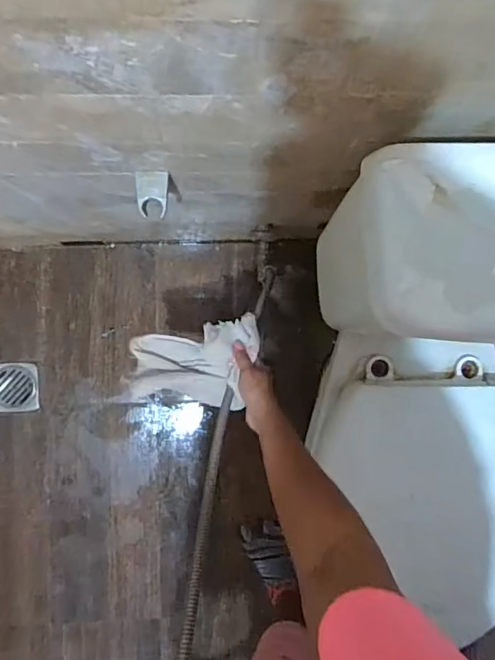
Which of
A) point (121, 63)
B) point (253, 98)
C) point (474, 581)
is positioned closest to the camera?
point (121, 63)

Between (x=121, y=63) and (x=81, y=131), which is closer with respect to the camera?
(x=121, y=63)

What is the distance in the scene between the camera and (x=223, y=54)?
1.099 feet

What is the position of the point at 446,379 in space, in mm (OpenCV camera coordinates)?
(318, 80, 796)

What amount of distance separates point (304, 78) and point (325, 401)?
0.535 metres

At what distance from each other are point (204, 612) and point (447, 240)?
1050mm

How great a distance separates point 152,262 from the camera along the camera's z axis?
1.118m

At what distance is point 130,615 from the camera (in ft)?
3.668

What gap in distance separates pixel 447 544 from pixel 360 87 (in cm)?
67.0

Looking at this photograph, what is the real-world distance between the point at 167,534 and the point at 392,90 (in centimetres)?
101.9

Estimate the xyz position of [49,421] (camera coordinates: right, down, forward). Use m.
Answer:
(-0.448, 0.209, 1.123)

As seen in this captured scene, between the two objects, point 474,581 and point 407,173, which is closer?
point 407,173

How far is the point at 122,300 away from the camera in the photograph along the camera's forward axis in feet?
3.697

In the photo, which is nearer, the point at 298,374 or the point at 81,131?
the point at 81,131

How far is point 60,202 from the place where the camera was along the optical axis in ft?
2.535

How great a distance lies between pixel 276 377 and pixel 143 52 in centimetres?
91.4

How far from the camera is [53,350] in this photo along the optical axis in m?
1.119

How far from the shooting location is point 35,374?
112.6 centimetres

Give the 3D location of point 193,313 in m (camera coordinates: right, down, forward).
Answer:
(-0.126, -0.039, 1.152)

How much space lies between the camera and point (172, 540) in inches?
43.97

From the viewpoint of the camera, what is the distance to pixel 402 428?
77.8 cm

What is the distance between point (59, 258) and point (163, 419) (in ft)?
1.397

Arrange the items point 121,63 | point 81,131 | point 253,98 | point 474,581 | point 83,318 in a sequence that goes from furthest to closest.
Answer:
point 83,318
point 474,581
point 81,131
point 253,98
point 121,63
